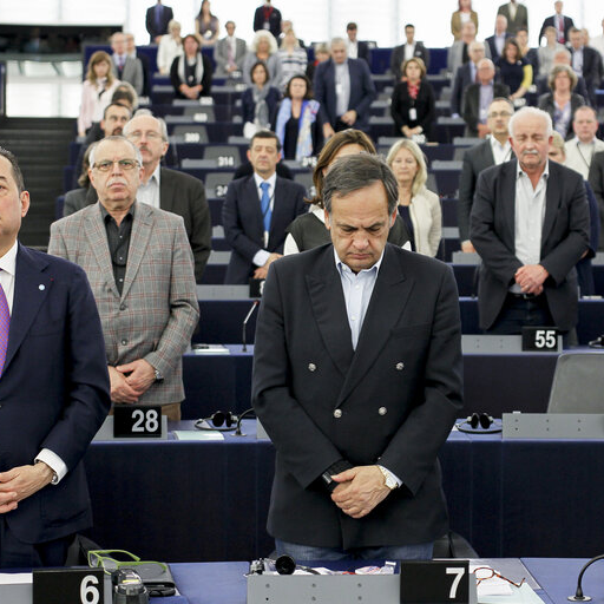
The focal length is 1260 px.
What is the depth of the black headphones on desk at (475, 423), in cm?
373.4
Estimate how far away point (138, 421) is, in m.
3.48
